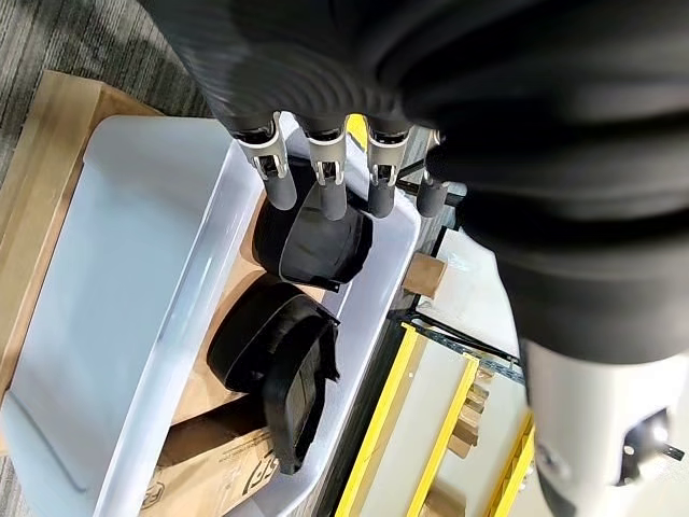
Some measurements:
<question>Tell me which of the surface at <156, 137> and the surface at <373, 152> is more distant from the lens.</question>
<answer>I think the surface at <156, 137>.</answer>
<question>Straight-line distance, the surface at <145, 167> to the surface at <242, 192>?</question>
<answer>It's about 15.5 centimeters.</answer>
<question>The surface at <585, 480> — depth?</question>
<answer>About 7.1 centimeters from the camera.</answer>
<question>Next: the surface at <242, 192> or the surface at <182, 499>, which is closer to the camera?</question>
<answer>The surface at <242, 192> is the nearer one.</answer>
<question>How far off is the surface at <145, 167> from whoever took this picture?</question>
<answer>That's 31.9 centimeters.</answer>
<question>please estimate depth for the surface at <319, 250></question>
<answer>I'd estimate 43.8 centimeters.</answer>
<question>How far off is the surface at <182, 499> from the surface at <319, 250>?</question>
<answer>Somewhere around 31.5 centimeters.</answer>
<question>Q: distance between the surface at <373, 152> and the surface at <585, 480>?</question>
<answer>My estimate is 12.8 centimeters.</answer>
